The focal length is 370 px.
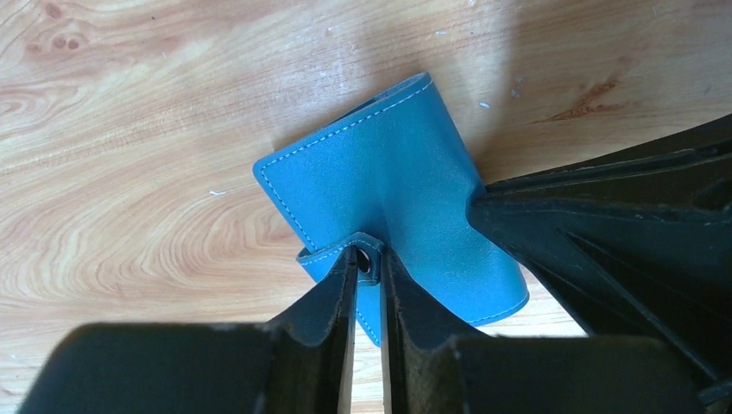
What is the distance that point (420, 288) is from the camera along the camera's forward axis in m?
0.101

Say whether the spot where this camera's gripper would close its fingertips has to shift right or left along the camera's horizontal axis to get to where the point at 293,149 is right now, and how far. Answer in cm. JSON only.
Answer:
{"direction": "left", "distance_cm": 2.7}

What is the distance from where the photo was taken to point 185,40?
0.439 feet

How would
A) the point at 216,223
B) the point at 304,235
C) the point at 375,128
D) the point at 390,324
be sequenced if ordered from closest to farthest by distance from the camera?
the point at 390,324
the point at 375,128
the point at 304,235
the point at 216,223

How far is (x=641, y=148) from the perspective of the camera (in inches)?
3.86

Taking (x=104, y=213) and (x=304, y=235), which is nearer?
(x=304, y=235)

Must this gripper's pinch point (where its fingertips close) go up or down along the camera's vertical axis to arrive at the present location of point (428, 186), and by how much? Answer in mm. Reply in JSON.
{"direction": "up", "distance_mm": 26}

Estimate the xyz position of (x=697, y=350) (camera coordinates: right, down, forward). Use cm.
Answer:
(7.3, 3.2, 8.3)

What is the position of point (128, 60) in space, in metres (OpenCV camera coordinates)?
(-0.092, -0.057, 0.139)

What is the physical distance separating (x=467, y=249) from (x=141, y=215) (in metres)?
0.149

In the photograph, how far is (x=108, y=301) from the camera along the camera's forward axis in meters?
0.205

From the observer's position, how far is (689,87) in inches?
4.94

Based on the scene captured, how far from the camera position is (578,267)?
0.109 m

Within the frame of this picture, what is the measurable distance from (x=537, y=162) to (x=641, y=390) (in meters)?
0.125

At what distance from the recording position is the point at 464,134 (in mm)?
141

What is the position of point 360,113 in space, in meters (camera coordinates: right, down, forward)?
(-0.004, -0.033, 0.125)

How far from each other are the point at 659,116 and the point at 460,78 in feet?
0.237

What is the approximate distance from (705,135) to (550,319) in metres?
0.119

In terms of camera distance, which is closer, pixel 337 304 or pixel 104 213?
pixel 337 304

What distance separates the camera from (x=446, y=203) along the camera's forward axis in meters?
0.138

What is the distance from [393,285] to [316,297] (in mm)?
22

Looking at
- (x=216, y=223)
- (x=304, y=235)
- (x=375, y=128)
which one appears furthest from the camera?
(x=216, y=223)

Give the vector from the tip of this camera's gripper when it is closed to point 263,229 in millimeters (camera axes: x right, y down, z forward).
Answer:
(-49, -9, 22)

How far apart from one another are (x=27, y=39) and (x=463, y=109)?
16.6 cm

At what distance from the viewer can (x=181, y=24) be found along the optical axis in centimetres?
13.1

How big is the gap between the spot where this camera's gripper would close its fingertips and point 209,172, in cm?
7.7

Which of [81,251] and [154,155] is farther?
[81,251]
